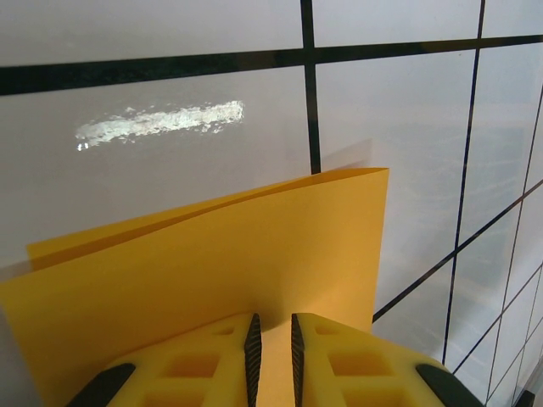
The range from the camera to point (384, 181) is 4.5 inches.
The range from the camera to point (487, 44) is 5.7 inches.
The range from the camera to the paper at (213, 263) is 3.1 inches.
The range from the camera to point (449, 191) is 6.1 inches.
The range from the camera to point (400, 91) is 4.4 inches.
The range from the camera to point (232, 80) is 2.9 inches.
Along the camera's viewing axis, point (325, 112) is 3.7 inches out.
